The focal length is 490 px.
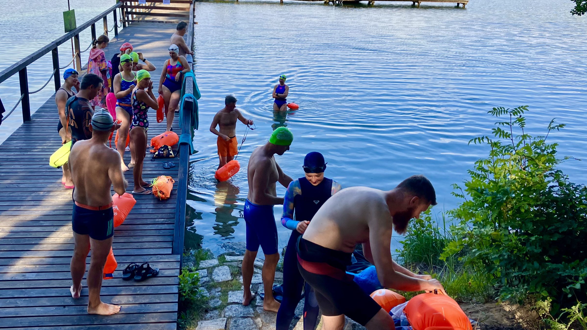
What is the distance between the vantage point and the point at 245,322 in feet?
16.8

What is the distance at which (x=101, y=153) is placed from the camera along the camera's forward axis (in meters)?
4.25

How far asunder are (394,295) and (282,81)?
1055cm

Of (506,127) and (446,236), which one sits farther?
(506,127)

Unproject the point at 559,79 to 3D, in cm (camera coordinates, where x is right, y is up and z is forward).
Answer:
(1135, 366, 2088)

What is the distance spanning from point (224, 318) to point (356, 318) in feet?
6.70

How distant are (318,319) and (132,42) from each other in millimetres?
17042

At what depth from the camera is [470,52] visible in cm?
2585

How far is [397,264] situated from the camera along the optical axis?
3.63m

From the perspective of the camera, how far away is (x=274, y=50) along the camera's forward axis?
82.8 feet

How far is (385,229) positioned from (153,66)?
9219mm

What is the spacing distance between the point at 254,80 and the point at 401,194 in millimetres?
16437

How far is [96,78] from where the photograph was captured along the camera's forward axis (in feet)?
20.0

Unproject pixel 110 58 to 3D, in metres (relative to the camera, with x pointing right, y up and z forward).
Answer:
(-5.97, 3.48, 15.82)

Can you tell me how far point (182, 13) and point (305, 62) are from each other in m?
8.73

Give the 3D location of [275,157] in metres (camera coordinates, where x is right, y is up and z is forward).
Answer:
(-0.43, 0.18, 11.64)

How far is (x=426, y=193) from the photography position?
3310 millimetres

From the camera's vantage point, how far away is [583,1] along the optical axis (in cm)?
600

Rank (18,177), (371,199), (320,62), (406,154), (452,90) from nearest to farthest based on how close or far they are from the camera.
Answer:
(371,199)
(18,177)
(406,154)
(452,90)
(320,62)

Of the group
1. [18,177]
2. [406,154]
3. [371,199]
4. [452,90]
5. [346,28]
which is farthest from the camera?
[346,28]

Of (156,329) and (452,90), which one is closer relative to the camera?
(156,329)

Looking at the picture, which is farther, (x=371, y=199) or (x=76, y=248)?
(x=76, y=248)

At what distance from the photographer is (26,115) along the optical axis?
10.1m
